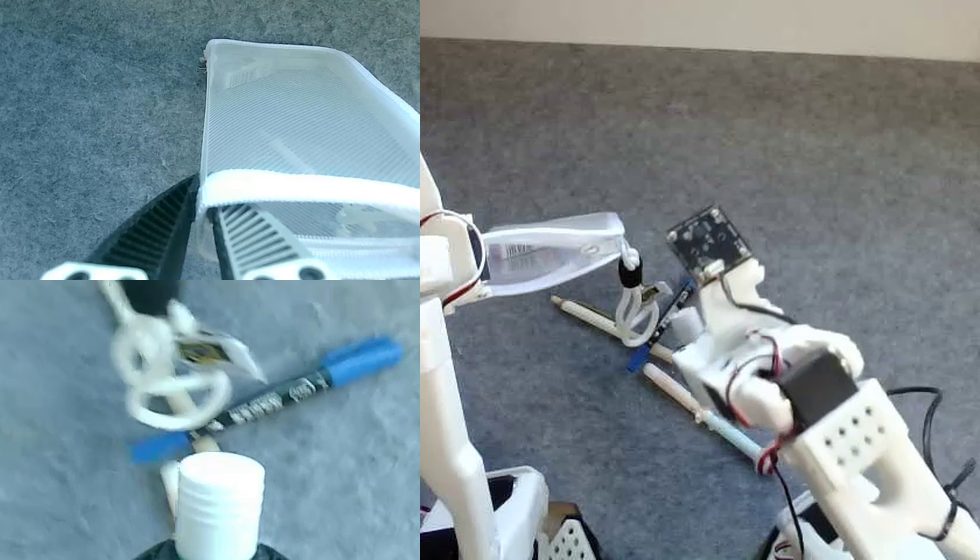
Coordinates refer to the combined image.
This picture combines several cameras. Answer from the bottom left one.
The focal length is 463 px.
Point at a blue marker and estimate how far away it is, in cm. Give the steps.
Pixel: (278, 398)
Opposite edges: (132, 450), (398, 343)
Size in pixels = sqrt((398 - 132)^2 + (450 - 343)^2) = 287 px
Actual size: about 14.4 cm
Distance = focal length * actual size / size in pixels = 463 * 14.4 / 287 = 23.2 cm
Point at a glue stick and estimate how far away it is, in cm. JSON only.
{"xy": [219, 514], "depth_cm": 10.9}
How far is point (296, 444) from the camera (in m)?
0.236
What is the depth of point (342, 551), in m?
0.231
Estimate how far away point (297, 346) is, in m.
0.241
